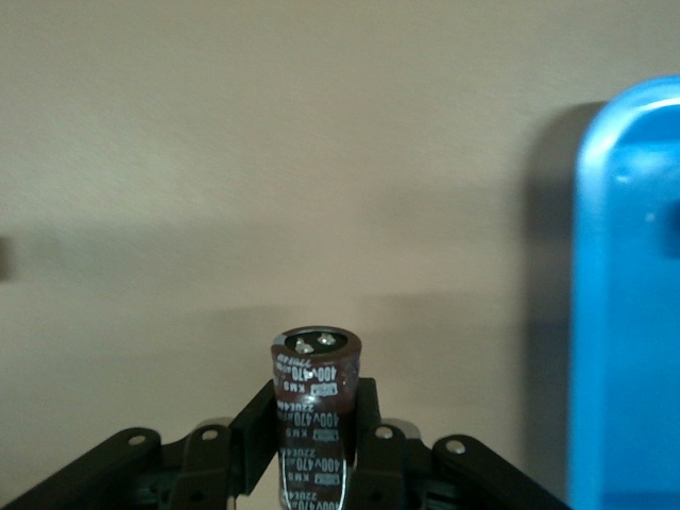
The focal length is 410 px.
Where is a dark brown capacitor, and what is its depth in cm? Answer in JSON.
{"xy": [316, 410], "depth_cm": 12.4}
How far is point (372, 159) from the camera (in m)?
0.207
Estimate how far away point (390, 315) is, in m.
0.218
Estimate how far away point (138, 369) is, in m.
0.226
